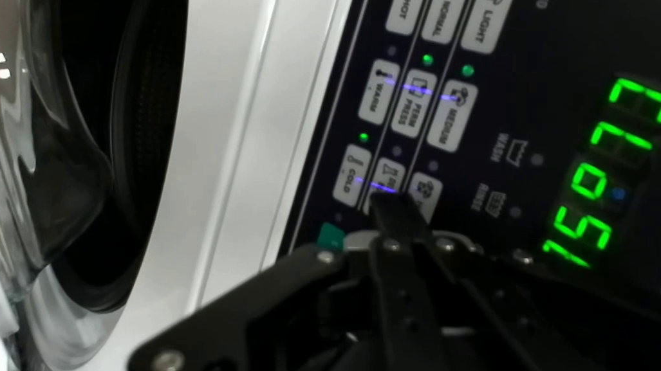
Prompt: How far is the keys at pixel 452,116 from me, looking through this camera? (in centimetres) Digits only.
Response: 16.4

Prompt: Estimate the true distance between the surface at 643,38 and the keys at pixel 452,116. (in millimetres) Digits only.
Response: 56

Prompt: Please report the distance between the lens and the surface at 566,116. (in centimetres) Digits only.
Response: 14.5

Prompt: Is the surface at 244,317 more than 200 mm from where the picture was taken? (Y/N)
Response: N

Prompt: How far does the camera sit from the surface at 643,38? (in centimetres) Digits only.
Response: 13.3

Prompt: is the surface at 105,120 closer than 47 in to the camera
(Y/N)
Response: Y

